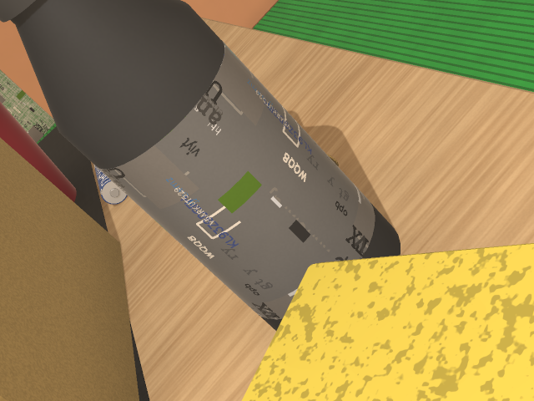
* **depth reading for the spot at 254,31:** 552 mm.
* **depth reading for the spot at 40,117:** 3306 mm.
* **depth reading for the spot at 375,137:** 386 mm.
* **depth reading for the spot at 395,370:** 234 mm.
